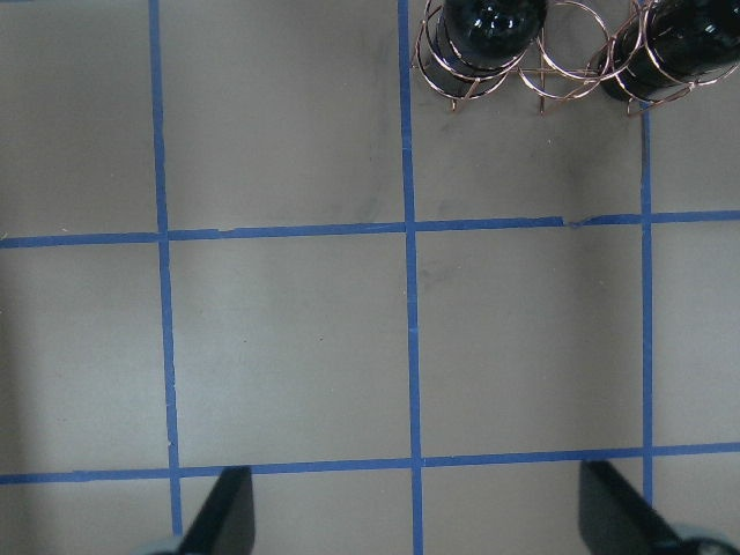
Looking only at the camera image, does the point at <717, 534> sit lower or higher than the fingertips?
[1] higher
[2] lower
2
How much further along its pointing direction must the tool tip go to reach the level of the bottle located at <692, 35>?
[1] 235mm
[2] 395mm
1
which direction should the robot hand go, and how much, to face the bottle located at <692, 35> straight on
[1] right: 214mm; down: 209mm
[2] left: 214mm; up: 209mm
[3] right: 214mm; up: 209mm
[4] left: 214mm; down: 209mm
3
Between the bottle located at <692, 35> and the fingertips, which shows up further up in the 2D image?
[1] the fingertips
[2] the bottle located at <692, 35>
2
